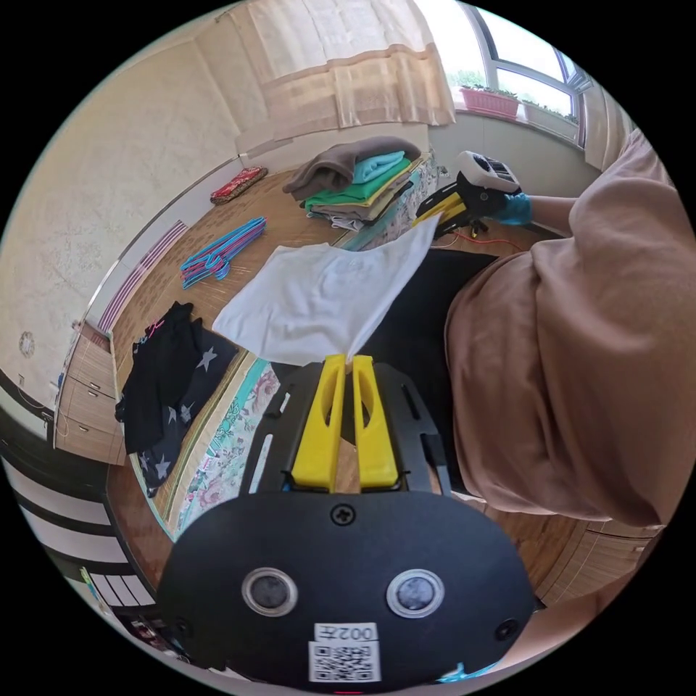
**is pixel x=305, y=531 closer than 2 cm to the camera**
nope

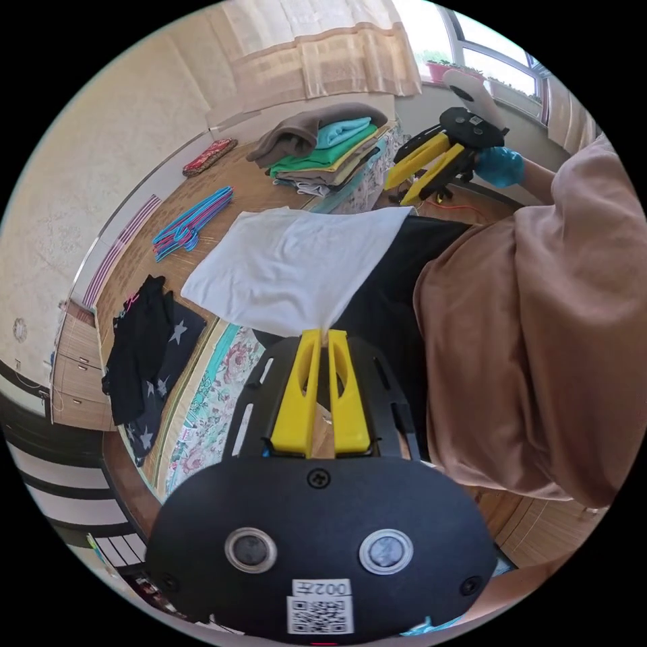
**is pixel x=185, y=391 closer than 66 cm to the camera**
yep

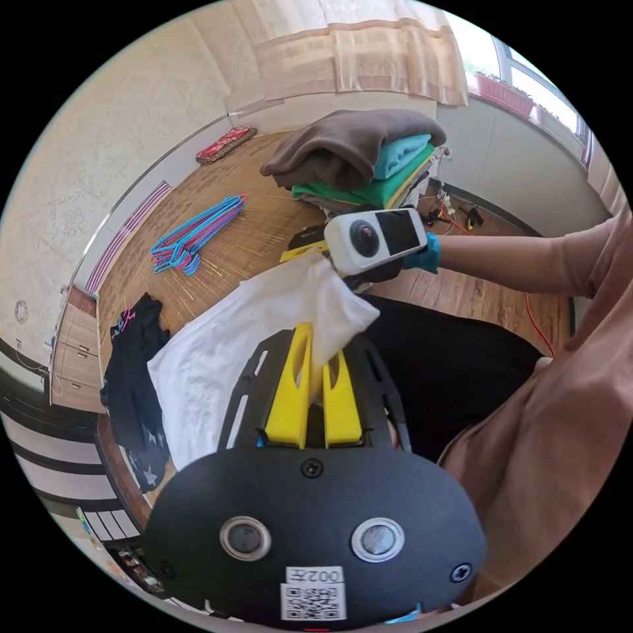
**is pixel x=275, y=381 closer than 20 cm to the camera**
yep

